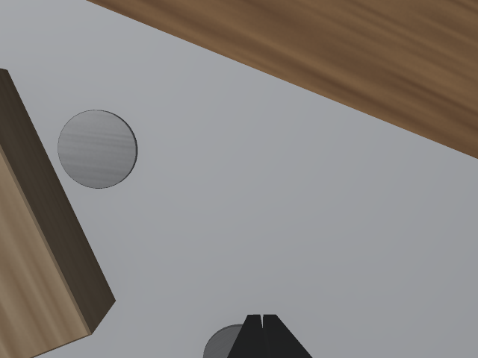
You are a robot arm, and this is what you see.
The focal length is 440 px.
Could you work out how far sideways the hand needs to shift to line up with the block?
left by 0.059 m
What distance separates the point at (x=300, y=165) from the camera?
0.135 m
how far is the coin at (x=97, y=148) off the gripper centerline, left or right?
left by 0.050 m
Which sits nearest the claw tips: the point at (x=127, y=246) or the point at (x=246, y=252)?
the point at (x=246, y=252)
